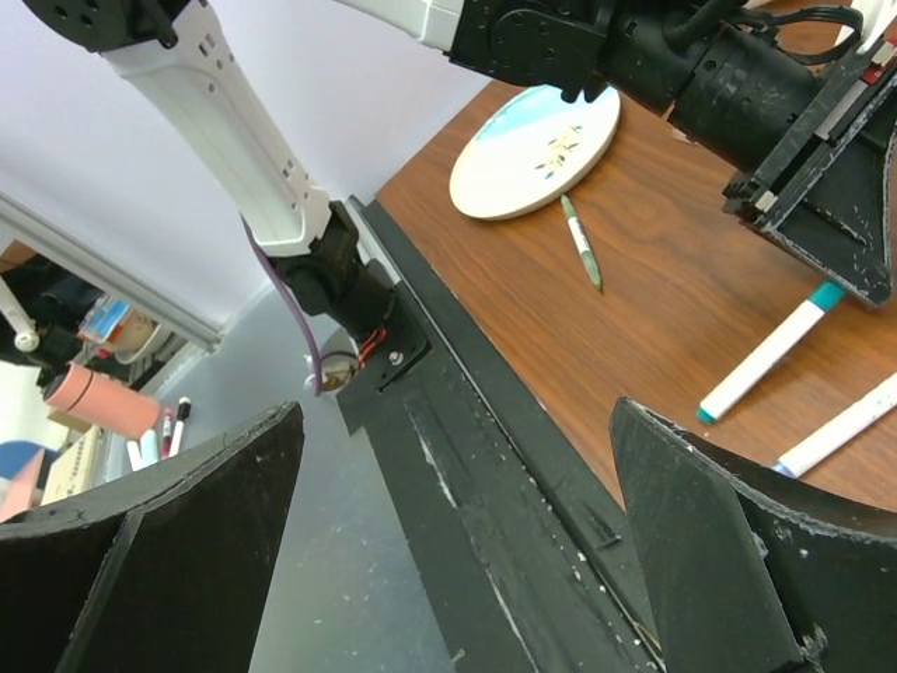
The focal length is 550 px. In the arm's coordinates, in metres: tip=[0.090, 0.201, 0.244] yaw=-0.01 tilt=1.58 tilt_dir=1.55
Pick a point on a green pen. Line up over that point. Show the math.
Green pen: pixel (583, 248)
Spot straight below the gripper: (705, 604)
Gap right in the image ≈ -0.018 m
Gap up in the image ≈ 0.289 m
Image right, in the arm's axes = (cos(yaw), sin(yaw)) = (cos(-0.01), sin(-0.01)) = (1.000, -0.010)
Image up, in the arm's axes = (-sin(yaw), cos(yaw)) = (0.010, 1.000)
Move = gap right × image right + gap up × image up = -0.018 × (1.000, -0.010) + 0.289 × (0.010, 1.000) = (-0.015, 0.289) m
New position = tip + move = (0.090, 0.201) + (-0.015, 0.289) = (0.075, 0.490) m
Length of the move = √((-0.015)² + 0.289²) = 0.289 m
Lined up before moving (within 0.02 m)? 0.289 ≥ 0.02, so no
